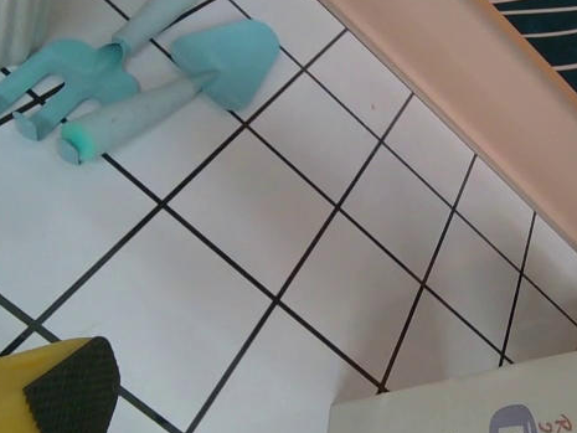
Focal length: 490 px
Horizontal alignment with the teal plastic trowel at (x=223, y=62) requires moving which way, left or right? Left
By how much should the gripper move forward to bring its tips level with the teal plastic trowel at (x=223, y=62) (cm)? 32.5 cm
